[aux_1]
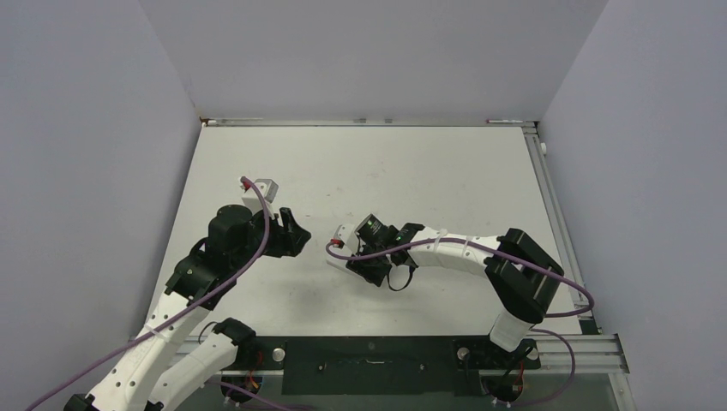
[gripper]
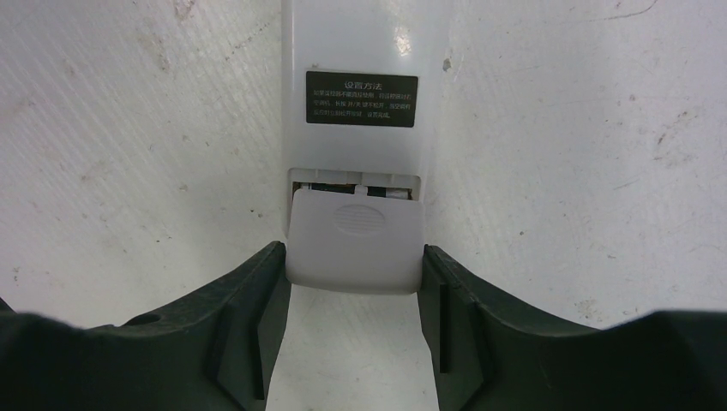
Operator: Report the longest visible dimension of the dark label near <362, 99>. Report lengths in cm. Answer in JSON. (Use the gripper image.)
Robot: {"value_cm": 3.7}
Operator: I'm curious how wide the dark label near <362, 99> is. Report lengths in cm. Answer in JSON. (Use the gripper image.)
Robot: {"value_cm": 1.7}
